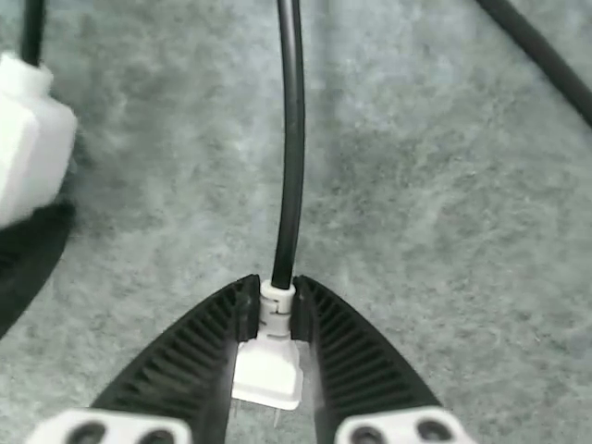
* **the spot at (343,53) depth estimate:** 4.7 inches
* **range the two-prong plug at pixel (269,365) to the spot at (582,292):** 4.2 inches
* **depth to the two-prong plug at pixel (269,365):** 5.0 inches
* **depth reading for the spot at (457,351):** 5.8 inches
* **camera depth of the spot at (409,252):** 5.4 inches
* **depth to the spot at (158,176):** 5.1 inches
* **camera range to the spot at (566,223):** 5.2 inches
